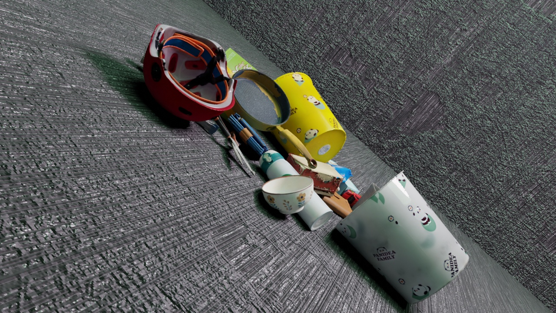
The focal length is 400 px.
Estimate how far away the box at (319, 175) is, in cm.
110.9
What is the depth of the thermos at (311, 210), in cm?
96.1
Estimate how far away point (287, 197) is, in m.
0.840
